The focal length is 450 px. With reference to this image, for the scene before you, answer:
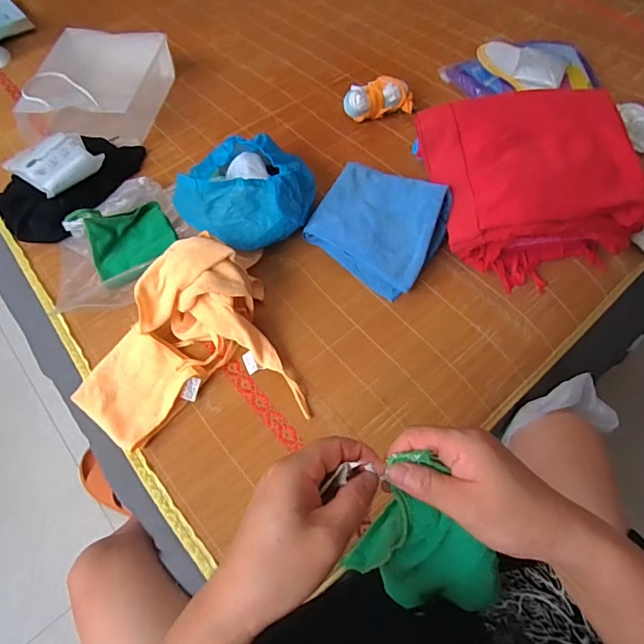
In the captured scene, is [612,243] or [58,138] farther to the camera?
[58,138]

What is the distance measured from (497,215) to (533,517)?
403mm

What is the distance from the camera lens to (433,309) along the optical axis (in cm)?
62.4

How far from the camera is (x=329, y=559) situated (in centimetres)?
25.2

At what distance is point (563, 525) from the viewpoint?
0.896 ft

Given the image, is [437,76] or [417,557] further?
[437,76]

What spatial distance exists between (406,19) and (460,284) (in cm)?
76.8

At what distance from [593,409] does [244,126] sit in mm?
736

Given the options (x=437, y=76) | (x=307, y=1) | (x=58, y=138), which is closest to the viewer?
(x=58, y=138)

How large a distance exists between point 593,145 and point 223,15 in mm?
908

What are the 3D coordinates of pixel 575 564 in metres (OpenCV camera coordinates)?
(0.148, 0.142, 0.271)

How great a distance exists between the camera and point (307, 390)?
565mm

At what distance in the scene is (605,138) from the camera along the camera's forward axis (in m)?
0.637

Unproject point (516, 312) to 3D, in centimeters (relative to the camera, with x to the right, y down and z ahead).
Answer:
(27.0, -1.3, 63.4)

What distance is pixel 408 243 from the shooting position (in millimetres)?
631

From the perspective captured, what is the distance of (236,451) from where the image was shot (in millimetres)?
533

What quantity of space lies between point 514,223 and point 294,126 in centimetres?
46.2

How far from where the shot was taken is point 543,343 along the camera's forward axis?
24.50 inches

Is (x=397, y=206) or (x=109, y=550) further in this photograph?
(x=397, y=206)

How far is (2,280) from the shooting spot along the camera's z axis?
0.764 m

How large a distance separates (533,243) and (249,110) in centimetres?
57.7

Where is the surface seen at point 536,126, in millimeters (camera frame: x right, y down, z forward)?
(301, -274, 637)

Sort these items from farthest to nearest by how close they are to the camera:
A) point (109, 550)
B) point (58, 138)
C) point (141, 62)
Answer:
1. point (141, 62)
2. point (58, 138)
3. point (109, 550)
